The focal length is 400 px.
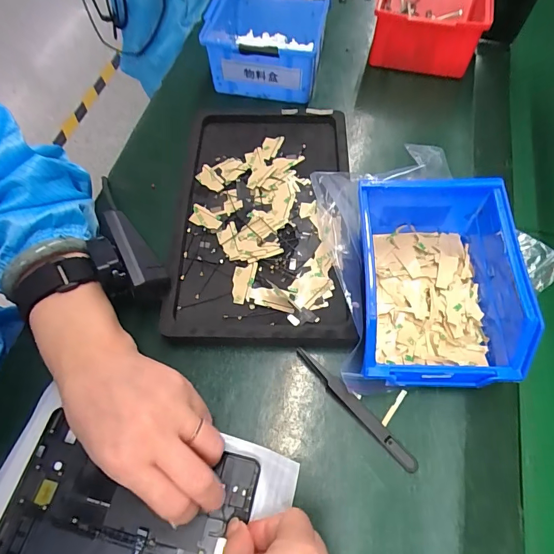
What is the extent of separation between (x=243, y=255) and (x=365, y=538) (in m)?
0.225

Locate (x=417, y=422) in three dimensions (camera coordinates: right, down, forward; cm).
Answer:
(10.1, 10.5, 28.5)

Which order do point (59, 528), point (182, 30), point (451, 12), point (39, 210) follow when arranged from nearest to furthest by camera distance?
point (59, 528) → point (39, 210) → point (451, 12) → point (182, 30)

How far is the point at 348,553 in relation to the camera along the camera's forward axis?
253 mm

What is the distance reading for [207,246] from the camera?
0.354 meters

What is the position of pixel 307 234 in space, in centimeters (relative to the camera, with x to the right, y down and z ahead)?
(2.7, -3.8, 35.3)

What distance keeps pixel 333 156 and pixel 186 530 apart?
35.5cm

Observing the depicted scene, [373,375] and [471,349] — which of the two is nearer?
[373,375]

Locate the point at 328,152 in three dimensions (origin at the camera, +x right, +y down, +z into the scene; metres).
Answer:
(0.055, -0.132, 0.423)

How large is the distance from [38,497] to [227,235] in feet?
0.774

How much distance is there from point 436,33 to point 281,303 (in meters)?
0.382

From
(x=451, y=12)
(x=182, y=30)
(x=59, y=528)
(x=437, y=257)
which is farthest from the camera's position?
(x=182, y=30)

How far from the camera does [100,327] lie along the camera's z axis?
0.274 m

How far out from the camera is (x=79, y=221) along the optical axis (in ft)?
1.045

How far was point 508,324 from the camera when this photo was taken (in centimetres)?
29.4

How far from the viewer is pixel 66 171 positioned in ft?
1.076

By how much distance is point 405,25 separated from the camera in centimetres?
45.9

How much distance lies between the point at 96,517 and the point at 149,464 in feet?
0.270

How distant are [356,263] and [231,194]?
0.142m

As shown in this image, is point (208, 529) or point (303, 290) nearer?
point (208, 529)

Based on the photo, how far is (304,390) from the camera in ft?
0.978

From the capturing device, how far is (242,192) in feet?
1.257

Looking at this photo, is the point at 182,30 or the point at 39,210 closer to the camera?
the point at 39,210
